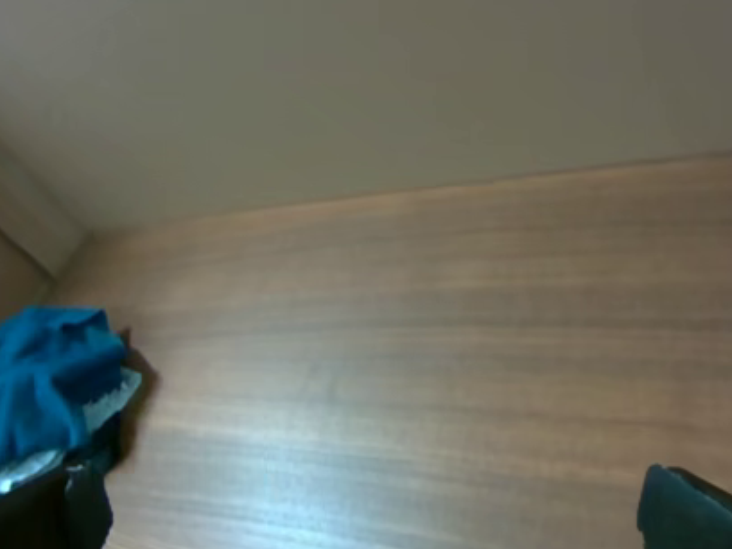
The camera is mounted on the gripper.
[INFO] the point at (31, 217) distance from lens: 40.4 inches
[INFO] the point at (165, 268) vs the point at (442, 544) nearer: the point at (442, 544)
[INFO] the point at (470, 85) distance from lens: 25.2 inches
